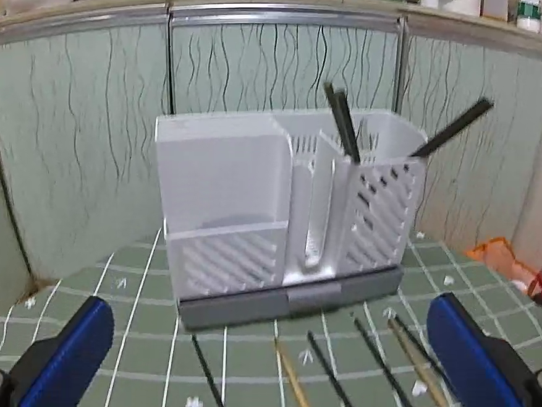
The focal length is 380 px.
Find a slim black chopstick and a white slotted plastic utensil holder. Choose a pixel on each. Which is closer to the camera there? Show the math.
Slim black chopstick: pixel (482, 107), depth: about 27.8 cm
White slotted plastic utensil holder: pixel (266, 201), depth: about 32.4 cm
Depths: 27.8 < 32.4
Closer: slim black chopstick
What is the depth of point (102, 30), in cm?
63.9
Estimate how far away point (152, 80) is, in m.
0.693
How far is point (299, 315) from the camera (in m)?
0.374
